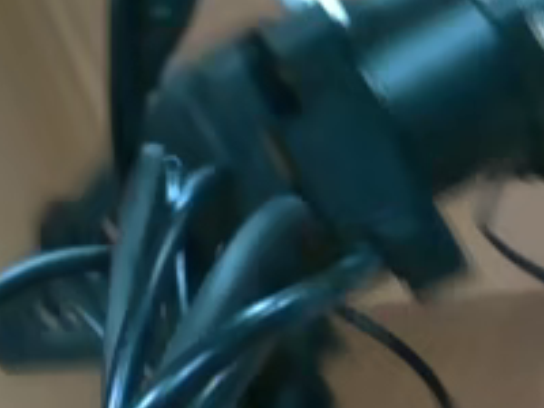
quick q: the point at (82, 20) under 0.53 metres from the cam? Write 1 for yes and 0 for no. 0
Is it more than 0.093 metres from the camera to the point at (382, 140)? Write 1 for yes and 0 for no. 1
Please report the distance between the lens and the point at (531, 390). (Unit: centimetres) About 78.3 centimetres.
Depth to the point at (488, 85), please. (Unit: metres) Looks like 0.204 metres.
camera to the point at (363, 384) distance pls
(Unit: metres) About 0.872 metres.
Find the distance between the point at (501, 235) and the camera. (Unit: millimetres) 917 millimetres or so.
